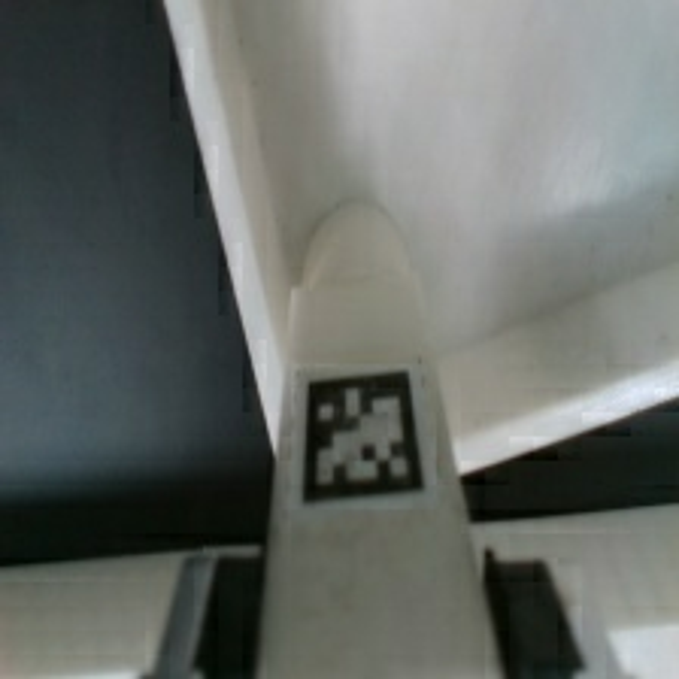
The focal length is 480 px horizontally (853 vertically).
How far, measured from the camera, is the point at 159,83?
0.13m

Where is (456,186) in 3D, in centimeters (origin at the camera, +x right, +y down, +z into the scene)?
(3.2, -2.4, 13.8)

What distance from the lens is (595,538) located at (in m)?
0.17

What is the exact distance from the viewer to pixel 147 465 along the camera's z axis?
167mm

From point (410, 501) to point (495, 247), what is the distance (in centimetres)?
8.7

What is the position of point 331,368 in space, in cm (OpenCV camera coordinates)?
(-0.3, 0.4, 9.8)

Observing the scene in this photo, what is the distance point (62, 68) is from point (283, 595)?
112mm

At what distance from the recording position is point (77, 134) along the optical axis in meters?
0.13

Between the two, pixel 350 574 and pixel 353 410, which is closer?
pixel 350 574

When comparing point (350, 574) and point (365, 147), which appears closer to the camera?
point (350, 574)

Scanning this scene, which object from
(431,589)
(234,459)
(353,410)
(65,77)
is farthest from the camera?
(234,459)

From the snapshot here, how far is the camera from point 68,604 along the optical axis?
0.549 feet

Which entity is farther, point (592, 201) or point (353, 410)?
point (592, 201)

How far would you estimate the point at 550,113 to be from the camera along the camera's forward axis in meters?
0.13

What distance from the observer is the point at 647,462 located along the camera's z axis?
167 mm

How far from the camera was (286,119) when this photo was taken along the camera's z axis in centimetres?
13.3

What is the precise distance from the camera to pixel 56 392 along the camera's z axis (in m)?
0.16

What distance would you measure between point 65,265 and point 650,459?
0.640 feet

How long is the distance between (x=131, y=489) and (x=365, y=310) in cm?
10.7

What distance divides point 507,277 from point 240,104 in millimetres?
83

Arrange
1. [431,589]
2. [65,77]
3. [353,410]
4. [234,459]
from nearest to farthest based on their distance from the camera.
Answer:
[431,589] < [353,410] < [65,77] < [234,459]

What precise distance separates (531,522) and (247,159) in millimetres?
122

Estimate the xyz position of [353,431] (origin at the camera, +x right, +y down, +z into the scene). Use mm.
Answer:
(2, 10, 86)
